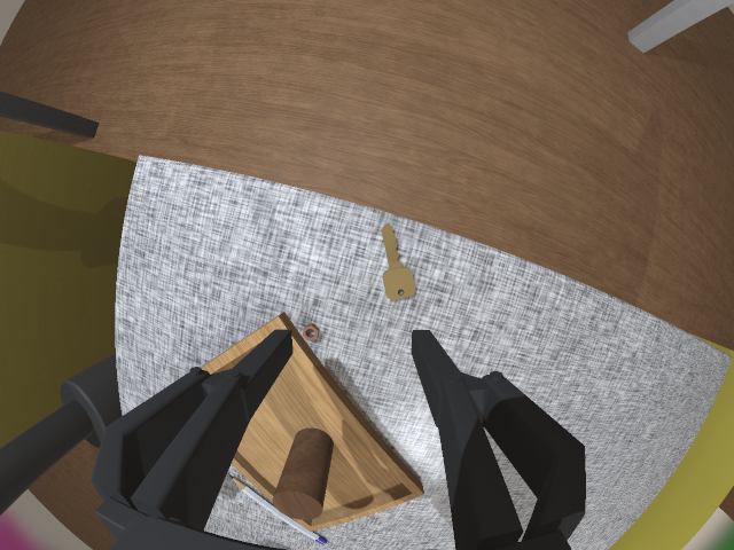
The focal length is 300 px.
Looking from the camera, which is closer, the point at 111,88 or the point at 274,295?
the point at 274,295

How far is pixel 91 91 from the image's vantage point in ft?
2.38

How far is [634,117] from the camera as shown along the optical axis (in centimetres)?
71.8

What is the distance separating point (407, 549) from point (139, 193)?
1.438 ft

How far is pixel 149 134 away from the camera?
76.4cm

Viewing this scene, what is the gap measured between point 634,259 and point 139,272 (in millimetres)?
1343

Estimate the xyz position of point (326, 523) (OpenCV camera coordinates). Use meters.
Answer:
(-0.038, 0.231, 0.206)

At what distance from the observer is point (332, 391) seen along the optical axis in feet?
0.61

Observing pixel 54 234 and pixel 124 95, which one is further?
pixel 124 95

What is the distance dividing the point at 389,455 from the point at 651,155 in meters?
1.41

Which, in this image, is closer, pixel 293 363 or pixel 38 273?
pixel 293 363

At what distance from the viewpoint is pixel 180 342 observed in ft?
0.65

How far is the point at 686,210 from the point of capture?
76.0cm

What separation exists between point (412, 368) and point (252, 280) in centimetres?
12.4

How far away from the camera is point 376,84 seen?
0.74 meters

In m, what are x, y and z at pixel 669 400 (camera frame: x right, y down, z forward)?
(0.371, 0.154, 0.203)

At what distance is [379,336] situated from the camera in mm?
193
